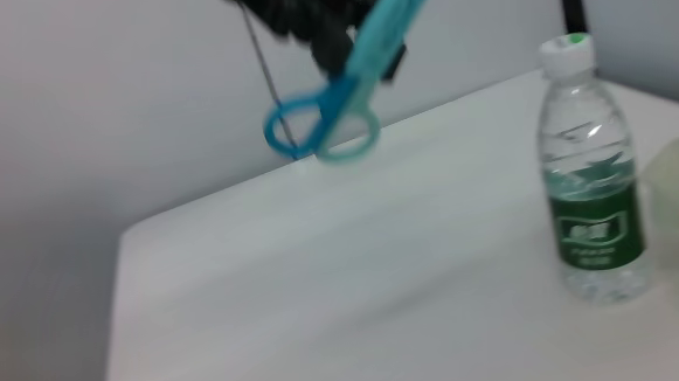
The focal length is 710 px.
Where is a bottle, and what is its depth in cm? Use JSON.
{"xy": [586, 146], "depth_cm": 44.1}
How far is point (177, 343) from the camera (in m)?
0.584
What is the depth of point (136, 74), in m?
0.819
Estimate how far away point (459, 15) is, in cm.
90.6
